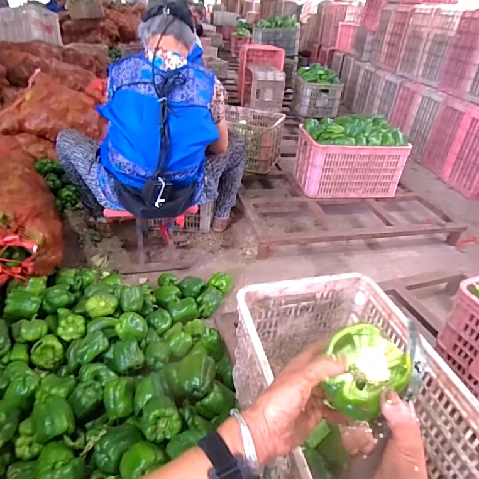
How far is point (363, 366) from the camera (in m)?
0.371
